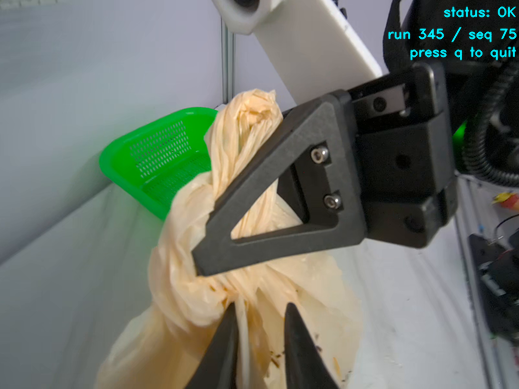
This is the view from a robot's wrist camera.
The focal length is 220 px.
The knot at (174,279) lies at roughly 8cm from the camera.
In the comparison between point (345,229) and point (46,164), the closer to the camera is point (345,229).
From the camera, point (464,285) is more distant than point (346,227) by 30cm.
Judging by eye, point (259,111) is 10cm from the camera.
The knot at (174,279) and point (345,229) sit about 8cm from each other.
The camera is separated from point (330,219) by 10cm.
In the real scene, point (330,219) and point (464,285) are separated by 48cm, point to point.
